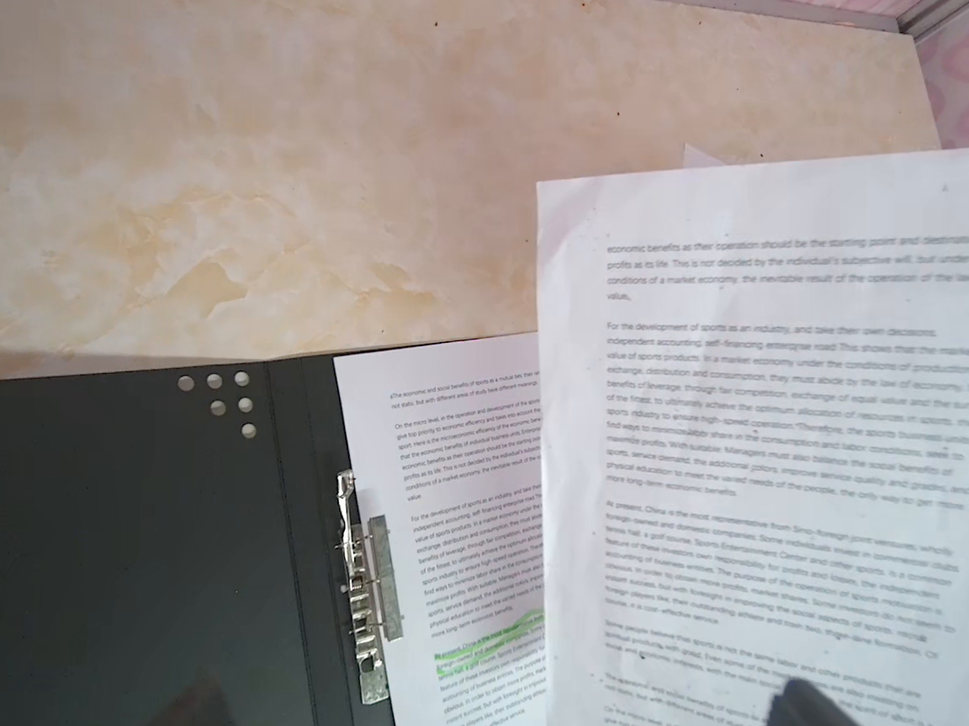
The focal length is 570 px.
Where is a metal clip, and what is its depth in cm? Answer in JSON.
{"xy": [363, 597], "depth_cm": 34.6}
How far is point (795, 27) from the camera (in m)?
0.617
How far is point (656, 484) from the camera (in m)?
0.263
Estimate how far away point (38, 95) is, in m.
0.322
